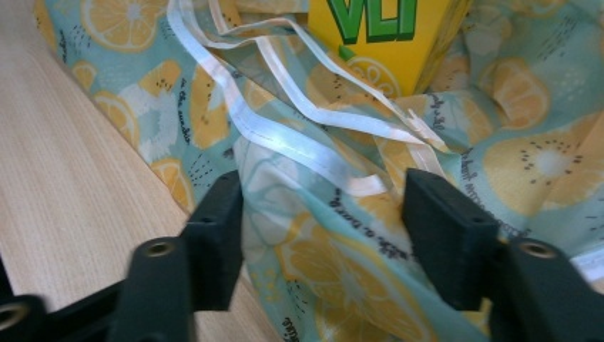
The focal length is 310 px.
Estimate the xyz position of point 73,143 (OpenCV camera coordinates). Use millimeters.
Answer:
(-125, -15, 168)

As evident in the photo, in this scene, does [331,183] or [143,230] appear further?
[143,230]

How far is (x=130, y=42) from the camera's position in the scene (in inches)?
6.34

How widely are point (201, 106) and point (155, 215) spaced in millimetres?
57

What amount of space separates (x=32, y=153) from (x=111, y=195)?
0.06 m

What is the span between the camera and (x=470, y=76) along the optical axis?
0.591 feet

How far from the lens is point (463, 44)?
7.35 inches

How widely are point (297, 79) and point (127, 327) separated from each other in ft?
0.34

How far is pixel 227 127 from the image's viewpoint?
108mm

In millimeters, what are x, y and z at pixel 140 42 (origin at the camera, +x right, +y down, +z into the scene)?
(-83, -66, 159)

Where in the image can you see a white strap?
(299, 147)

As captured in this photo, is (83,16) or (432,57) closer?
(432,57)

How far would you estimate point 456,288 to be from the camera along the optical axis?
73 millimetres

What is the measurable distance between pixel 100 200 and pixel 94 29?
9.2 cm

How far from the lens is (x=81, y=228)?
14.4cm

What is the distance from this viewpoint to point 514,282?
0.194 ft

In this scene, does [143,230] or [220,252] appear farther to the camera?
[143,230]

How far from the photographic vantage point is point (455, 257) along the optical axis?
7.2 cm
